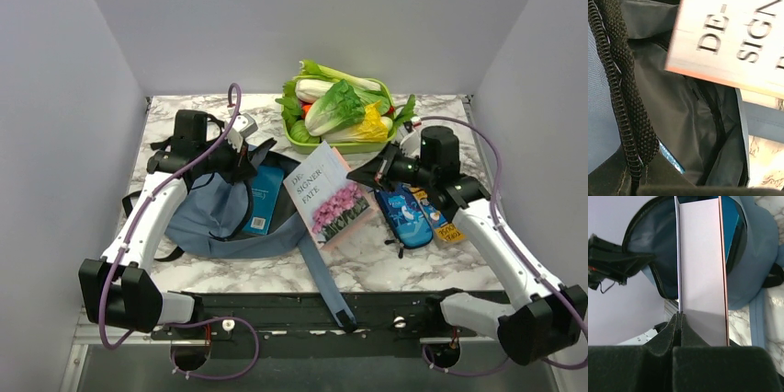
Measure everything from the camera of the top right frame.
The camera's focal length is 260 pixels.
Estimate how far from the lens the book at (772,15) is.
about 20.1 cm
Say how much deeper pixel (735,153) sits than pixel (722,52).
about 7.8 cm
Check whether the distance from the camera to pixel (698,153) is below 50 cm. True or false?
true
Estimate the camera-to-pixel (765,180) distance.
about 39.7 cm
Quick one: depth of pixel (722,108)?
about 35.0 cm
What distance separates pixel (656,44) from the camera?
about 35.2 cm
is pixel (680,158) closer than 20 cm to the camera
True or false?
false
